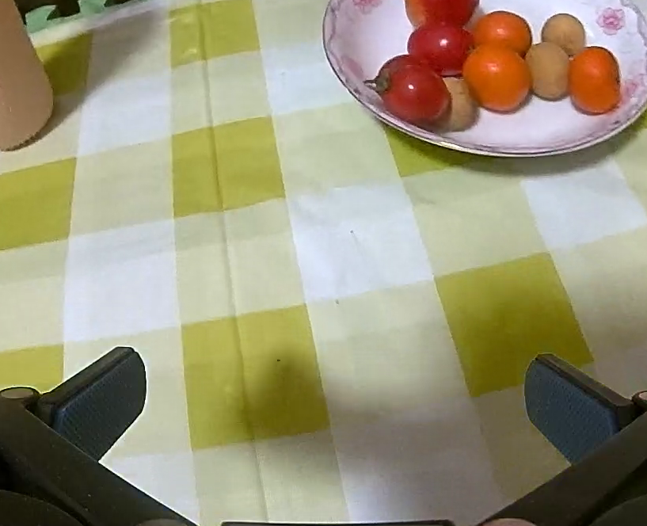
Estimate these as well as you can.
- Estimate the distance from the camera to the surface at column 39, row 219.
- About 0.286 m.
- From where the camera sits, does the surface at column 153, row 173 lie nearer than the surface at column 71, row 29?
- Yes.
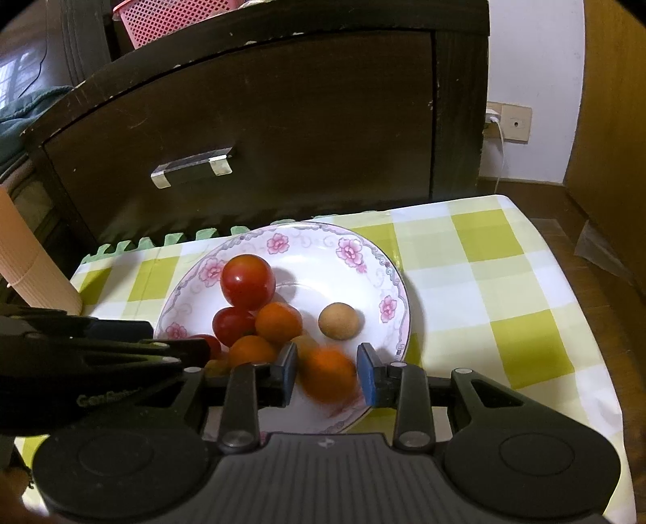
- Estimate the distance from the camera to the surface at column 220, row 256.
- About 0.247 m.
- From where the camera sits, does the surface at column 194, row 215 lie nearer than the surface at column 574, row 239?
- Yes.
